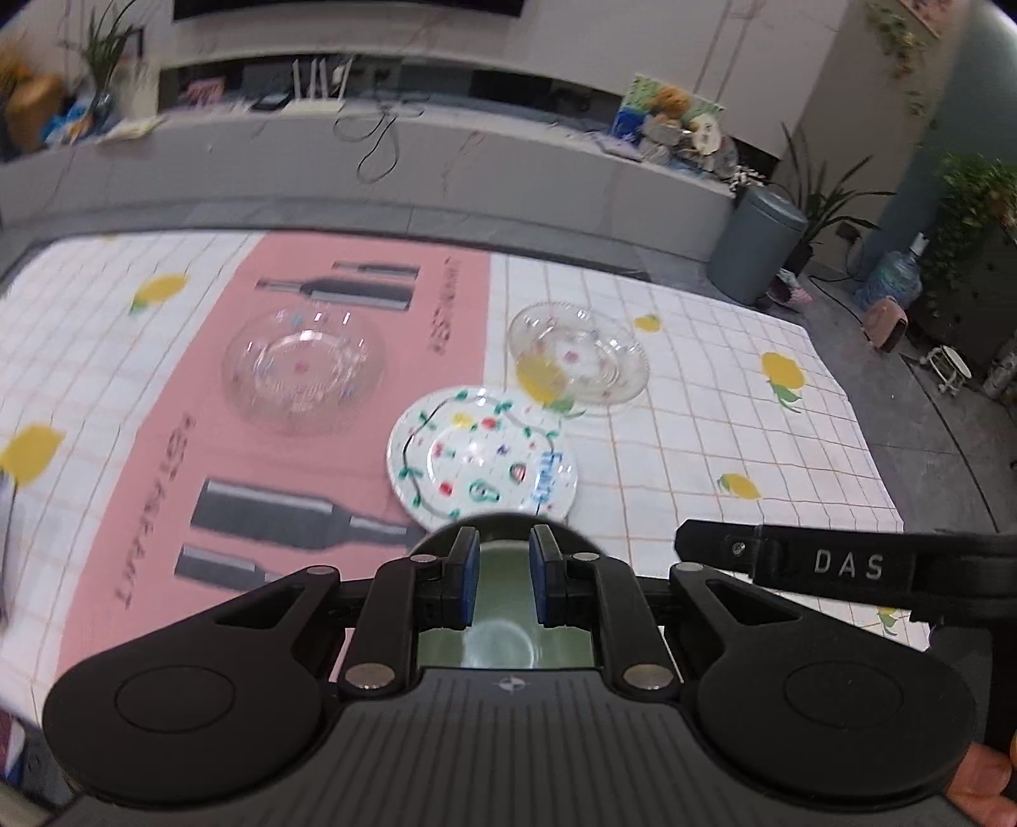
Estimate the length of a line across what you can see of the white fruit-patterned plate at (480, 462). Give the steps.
True span: about 15.2 cm
Opposite edges: (386, 463), (571, 448)
Apparent span = sqrt((571 - 386)^2 + (463 - 448)^2) = 186 px
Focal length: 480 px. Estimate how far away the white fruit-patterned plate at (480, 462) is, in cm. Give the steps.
Distance from the camera = focal length * true span / apparent span = 480 * 15.2 / 186 = 39.2 cm
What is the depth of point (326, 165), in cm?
128.0
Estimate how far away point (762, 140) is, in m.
1.484
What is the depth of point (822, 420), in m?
0.532
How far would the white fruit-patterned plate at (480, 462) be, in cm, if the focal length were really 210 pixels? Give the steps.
Distance from the camera = focal length * true span / apparent span = 210 * 15.2 / 186 = 17.2 cm
